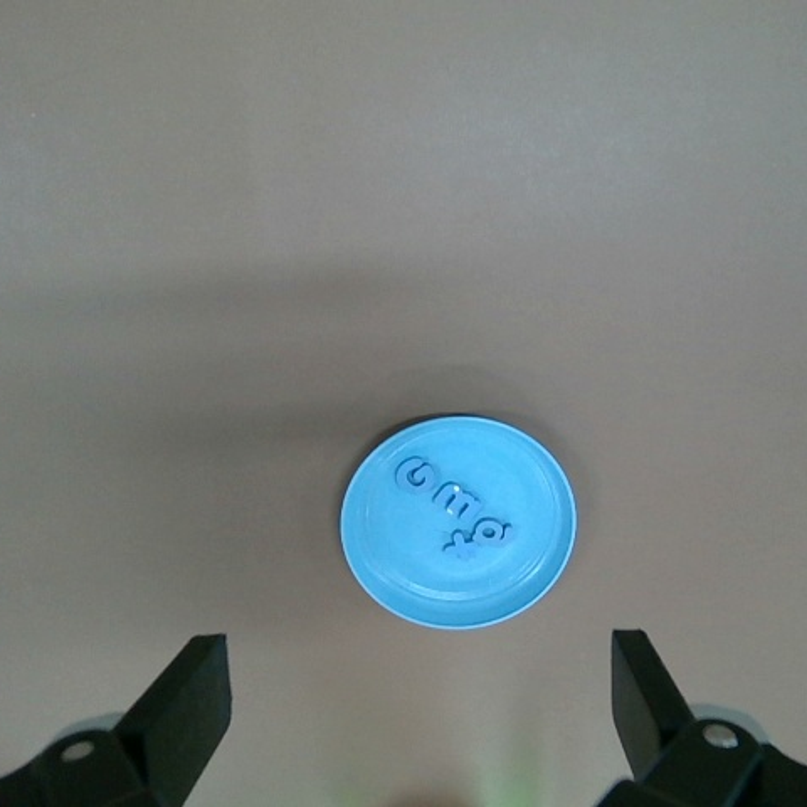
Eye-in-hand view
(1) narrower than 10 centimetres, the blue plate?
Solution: no
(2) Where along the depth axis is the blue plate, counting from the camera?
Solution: It's about 56.4 centimetres away.
